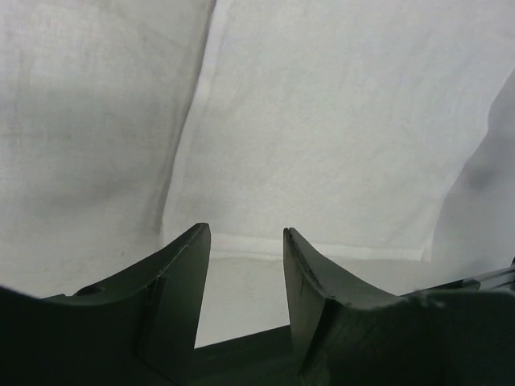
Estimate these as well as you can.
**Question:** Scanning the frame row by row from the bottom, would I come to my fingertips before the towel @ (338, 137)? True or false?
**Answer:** True

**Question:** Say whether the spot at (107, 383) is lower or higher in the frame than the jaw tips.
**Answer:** Lower

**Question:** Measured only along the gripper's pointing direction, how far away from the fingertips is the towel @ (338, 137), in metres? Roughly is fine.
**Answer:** Around 0.14 metres

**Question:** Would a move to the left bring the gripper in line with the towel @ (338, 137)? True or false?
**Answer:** False

